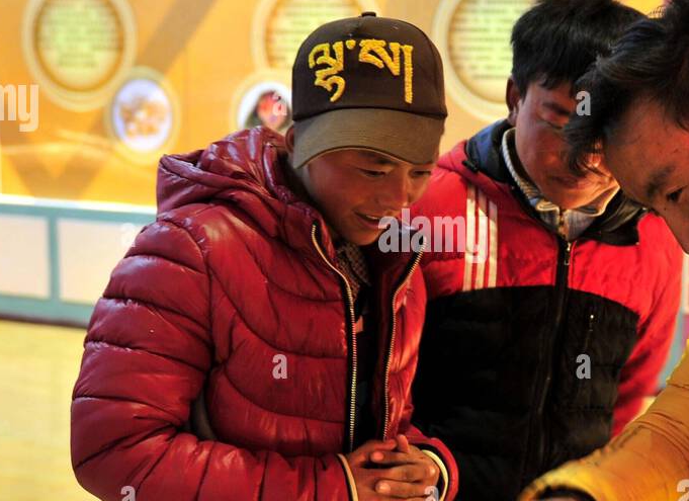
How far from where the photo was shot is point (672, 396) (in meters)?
1.37

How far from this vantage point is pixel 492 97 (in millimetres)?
5949

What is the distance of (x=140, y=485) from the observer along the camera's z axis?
1.28 meters

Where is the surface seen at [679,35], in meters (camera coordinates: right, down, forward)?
(0.33, -0.21, 1.15)

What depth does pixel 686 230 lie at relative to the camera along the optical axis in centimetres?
120

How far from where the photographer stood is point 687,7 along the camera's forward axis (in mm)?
1156

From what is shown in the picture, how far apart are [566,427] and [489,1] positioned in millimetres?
4436

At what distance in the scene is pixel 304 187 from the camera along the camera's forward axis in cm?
145

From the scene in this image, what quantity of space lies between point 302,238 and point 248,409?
204 mm

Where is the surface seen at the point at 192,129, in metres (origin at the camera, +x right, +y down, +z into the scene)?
(-0.85, -0.69, 6.85)

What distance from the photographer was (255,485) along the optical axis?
4.27 ft

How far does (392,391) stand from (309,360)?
0.13 m

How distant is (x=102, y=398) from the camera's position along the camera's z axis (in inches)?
51.3

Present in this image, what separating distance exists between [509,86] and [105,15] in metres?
5.61

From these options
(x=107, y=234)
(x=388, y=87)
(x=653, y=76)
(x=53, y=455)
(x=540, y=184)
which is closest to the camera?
(x=653, y=76)

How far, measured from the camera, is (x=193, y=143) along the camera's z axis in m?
6.83

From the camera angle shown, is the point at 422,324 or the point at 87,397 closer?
the point at 87,397

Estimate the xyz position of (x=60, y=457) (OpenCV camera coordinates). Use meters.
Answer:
(-1.14, 0.84, 4.87)

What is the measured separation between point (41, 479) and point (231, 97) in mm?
2787

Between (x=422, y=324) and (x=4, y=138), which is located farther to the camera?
(x=4, y=138)

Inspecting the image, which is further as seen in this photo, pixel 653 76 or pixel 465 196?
pixel 465 196

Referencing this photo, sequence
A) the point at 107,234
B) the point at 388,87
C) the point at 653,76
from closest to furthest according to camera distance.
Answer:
1. the point at 653,76
2. the point at 388,87
3. the point at 107,234

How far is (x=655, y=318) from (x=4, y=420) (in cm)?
411
